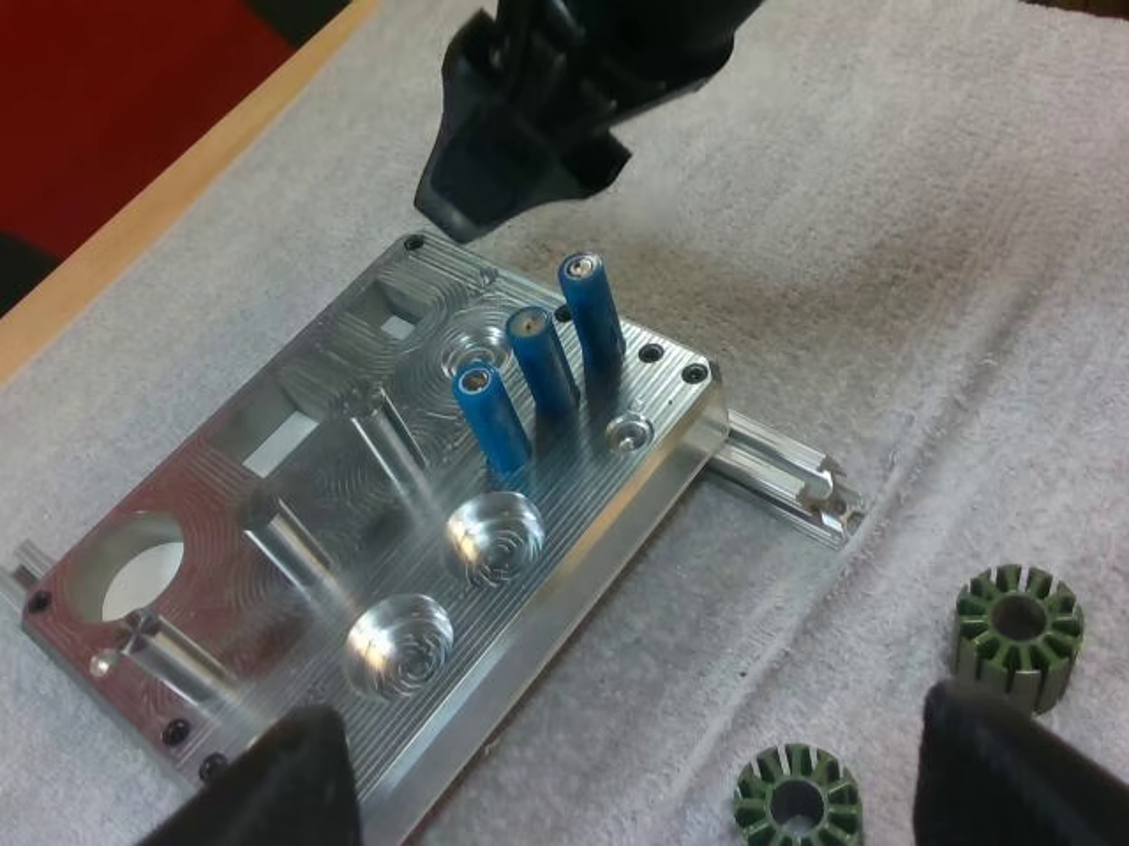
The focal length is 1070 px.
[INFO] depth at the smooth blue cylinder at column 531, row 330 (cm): 40
